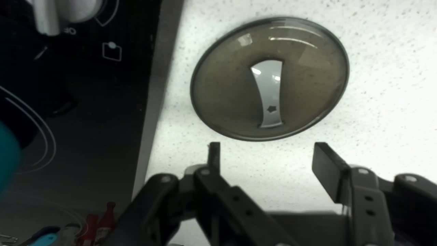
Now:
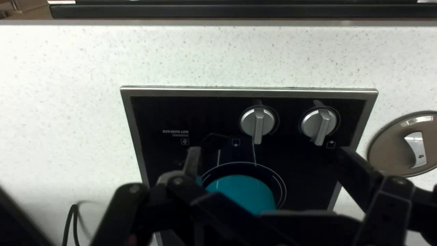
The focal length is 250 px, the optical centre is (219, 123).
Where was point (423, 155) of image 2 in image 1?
[275, 108]
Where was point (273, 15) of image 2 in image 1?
out of view
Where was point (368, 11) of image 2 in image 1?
out of view
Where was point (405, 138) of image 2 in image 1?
[252, 69]
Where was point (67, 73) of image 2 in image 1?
out of view
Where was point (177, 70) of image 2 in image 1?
out of view
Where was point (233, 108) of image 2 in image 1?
out of view
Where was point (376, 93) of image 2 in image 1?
out of view
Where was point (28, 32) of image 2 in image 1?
out of view
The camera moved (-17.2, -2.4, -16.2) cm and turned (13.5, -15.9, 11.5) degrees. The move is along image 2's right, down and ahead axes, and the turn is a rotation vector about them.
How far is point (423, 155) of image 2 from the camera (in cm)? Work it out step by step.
Match in image 1: (275, 108)
Lens distortion: small
With the camera's turn undone = (275, 108) rotated by (-13.5, 15.9, -11.5) degrees = (357, 149)
Shift in x = 357 - 423 = -66 px
Pixels from centre = 357 - 219 = 138 px
Depth = (focal length × move right - pixels from centre × move ahead) / shift = (250 × (-17.2) - 138 × (-16.2)) / (-66) = (-4300 - (-2235.6)) / (-66) = -2064.4 / (-66) = 31.3 cm
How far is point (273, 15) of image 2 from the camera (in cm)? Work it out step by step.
Match in image 1: out of view, so can't triangulate
Depth ≈ 39.0 cm
